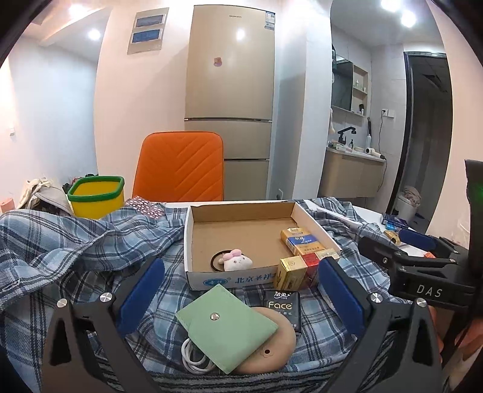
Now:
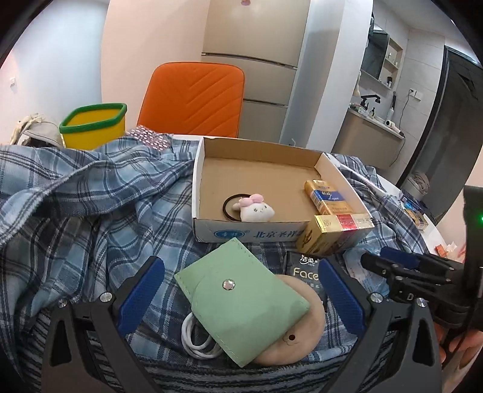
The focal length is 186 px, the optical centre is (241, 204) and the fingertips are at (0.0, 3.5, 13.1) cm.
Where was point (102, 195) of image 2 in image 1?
[114, 256]
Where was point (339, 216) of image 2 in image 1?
[304, 256]
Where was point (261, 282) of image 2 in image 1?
[239, 313]
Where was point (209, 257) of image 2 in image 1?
[200, 299]
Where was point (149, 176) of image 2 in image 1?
[149, 241]
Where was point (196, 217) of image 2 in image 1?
[189, 271]
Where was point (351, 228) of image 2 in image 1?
[315, 263]
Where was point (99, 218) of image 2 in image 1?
[111, 274]
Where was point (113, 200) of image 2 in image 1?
[123, 260]
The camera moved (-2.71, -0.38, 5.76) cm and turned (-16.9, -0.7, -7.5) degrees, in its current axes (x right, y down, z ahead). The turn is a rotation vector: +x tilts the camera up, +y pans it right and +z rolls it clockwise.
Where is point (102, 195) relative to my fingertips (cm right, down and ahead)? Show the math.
Same point in image 1: (114, 256)
Lens distortion: too large to triangulate
Estimated depth ≈ 15.4 cm
Right of the camera ≈ -14.6 cm
Down from the camera ≈ -0.9 cm
From the fingertips = (right, down, depth) - fingertips = (-14.6, -0.9, 15.4) - (0.0, 3.5, 13.1) = (-14.6, -4.4, 2.3) cm
Would the fingertips close on that exact spot? no
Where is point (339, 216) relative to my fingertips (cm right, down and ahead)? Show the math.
Same point in image 1: (304, 256)
Lens distortion: too large to triangulate
Estimated depth ≈ 18.4 cm
Right of the camera ≈ 10.8 cm
Down from the camera ≈ 1.4 cm
From the fingertips = (right, down, depth) - fingertips = (10.8, 1.4, 18.4) - (0.0, 3.5, 13.1) = (10.8, -2.1, 5.3) cm
Would the fingertips close on that exact spot? no
